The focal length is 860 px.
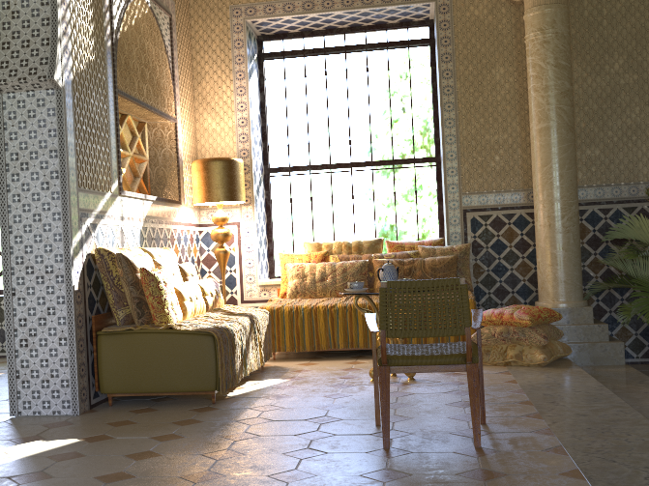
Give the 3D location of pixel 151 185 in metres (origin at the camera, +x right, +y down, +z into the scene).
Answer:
(-2.33, -0.77, 11.40)

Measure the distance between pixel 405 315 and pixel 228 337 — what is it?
2861 mm

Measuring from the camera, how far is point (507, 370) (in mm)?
9685

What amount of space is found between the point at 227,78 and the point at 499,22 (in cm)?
405

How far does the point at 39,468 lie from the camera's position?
596cm

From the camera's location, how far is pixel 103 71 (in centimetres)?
916

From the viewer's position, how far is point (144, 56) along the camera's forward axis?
10.6 meters

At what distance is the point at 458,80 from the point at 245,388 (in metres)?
5.86

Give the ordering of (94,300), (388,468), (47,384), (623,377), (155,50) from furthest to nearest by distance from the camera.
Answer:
(155,50) → (623,377) → (94,300) → (47,384) → (388,468)

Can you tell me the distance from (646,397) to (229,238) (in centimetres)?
586

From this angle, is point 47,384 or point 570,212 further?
point 570,212

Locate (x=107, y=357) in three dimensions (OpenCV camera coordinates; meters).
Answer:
(-2.13, 1.13, 8.30)

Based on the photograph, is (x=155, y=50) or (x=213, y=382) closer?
(x=213, y=382)

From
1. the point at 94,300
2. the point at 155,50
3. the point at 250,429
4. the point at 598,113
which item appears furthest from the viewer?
the point at 598,113

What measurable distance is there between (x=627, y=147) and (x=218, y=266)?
20.1 ft

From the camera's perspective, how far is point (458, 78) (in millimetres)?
12529

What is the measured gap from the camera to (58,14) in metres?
7.95

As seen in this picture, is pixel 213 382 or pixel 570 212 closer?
pixel 213 382

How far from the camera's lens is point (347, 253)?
12.4 m

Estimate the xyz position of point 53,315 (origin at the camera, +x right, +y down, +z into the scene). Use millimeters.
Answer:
(-2566, 688, 7984)

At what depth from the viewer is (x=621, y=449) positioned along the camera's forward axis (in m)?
5.90

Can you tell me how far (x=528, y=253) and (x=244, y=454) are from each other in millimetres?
7289

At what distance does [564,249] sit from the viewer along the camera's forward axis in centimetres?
1146
